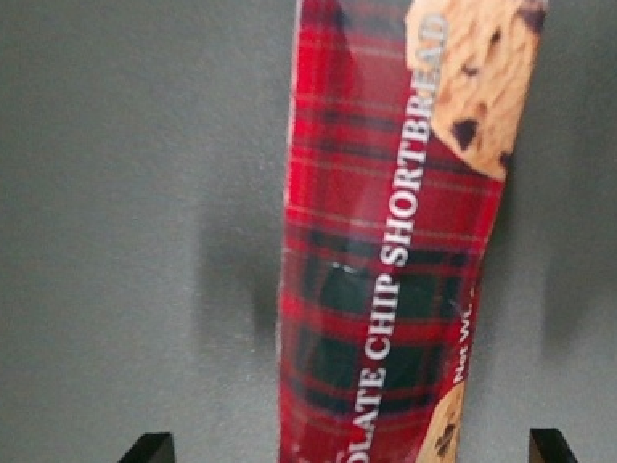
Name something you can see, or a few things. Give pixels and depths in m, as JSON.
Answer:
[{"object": "red cookie box", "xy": [397, 307], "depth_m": 0.100}]

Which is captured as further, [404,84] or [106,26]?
[106,26]

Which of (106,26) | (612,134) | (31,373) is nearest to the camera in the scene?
(612,134)

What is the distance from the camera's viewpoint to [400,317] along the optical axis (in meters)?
0.101

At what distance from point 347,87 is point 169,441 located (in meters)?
0.096

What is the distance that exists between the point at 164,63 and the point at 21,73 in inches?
1.76

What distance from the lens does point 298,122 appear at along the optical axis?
0.342 ft

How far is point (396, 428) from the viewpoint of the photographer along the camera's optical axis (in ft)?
0.348

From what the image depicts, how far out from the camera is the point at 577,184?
0.567 feet

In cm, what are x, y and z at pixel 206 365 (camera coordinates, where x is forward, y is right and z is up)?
(20.6, -3.2, -4.3)

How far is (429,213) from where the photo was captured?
0.098 meters

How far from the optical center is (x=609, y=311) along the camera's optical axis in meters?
0.177

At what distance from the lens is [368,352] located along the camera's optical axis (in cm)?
10.1

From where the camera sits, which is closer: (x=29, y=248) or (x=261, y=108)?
(x=261, y=108)

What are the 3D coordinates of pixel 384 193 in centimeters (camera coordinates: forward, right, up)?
(9.7, 1.2, 0.6)

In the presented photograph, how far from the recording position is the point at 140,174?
0.651ft

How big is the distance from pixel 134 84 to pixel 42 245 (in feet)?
0.196
